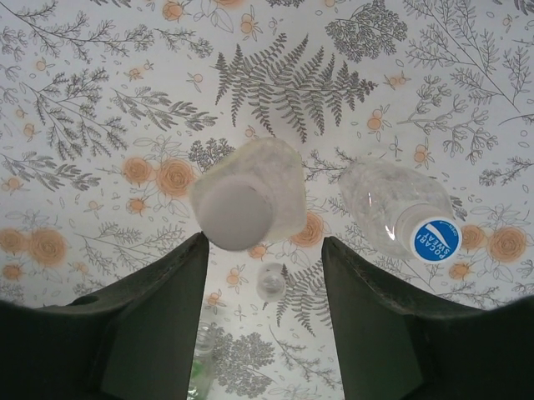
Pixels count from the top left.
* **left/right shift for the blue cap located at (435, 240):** right 96 millimeters
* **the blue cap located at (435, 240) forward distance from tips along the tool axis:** 19 millimeters
